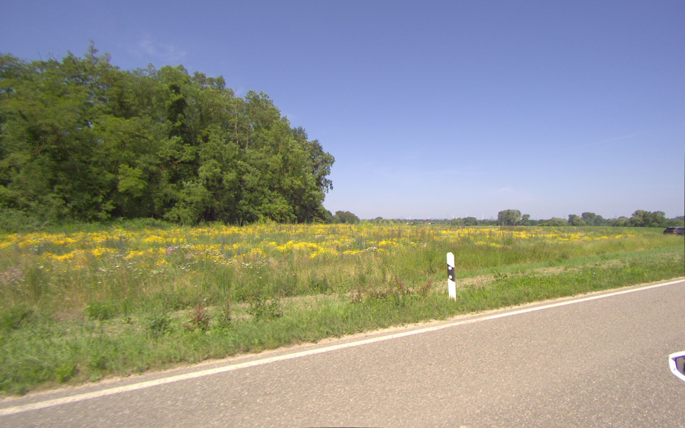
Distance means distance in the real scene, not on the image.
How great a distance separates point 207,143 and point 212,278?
36530 mm

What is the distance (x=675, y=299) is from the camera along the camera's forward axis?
6.80 metres

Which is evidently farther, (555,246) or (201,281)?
(555,246)

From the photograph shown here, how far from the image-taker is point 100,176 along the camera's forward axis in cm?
3531

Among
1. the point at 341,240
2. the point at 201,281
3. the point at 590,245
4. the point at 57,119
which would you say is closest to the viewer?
the point at 201,281

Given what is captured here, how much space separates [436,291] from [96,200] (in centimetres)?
4075

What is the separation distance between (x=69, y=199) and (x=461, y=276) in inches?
1521

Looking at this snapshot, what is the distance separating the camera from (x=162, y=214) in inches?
1774

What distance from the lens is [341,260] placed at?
12.3m

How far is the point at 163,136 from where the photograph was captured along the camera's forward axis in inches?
1699

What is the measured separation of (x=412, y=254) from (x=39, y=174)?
1695 inches

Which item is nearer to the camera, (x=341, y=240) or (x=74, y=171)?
(x=341, y=240)

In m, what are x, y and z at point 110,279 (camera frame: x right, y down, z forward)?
(-5.69, 1.46, 8.50)

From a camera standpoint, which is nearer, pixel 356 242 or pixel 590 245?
pixel 356 242

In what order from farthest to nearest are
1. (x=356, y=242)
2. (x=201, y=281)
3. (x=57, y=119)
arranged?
1. (x=57, y=119)
2. (x=356, y=242)
3. (x=201, y=281)

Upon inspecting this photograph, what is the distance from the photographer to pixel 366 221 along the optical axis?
5560 centimetres

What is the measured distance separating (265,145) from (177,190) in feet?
46.8

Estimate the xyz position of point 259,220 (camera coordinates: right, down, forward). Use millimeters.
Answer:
(-10870, 437, 44481)

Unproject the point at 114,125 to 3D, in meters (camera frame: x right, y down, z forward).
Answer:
(-23.48, -8.98, 35.81)

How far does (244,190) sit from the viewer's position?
48960 millimetres

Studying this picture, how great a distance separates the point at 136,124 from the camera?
39392 mm

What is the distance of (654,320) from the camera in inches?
206

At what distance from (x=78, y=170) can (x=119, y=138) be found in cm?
574
